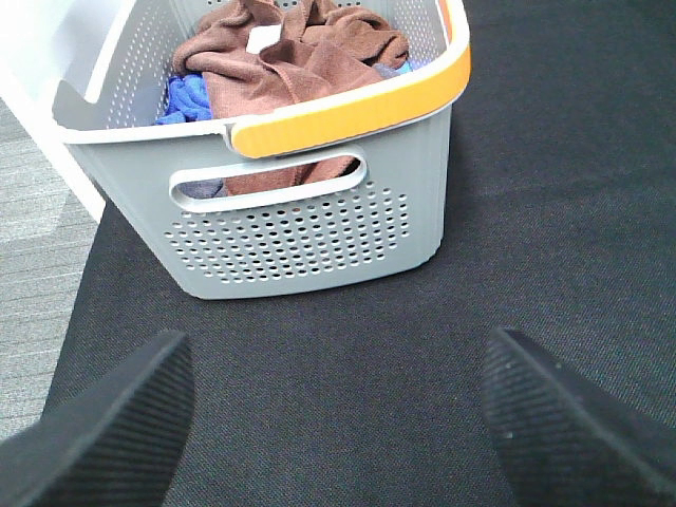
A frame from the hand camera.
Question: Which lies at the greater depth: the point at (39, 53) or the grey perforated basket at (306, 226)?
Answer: point at (39, 53)

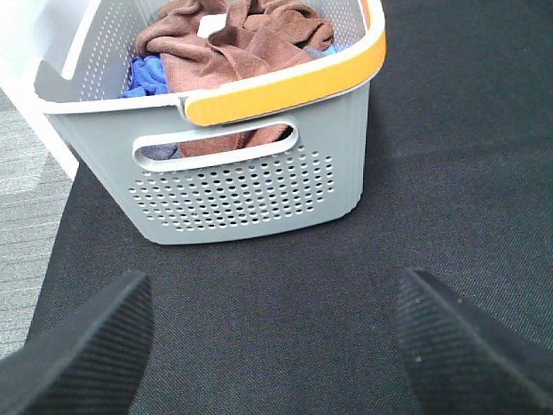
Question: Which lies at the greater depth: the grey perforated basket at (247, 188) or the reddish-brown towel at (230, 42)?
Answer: reddish-brown towel

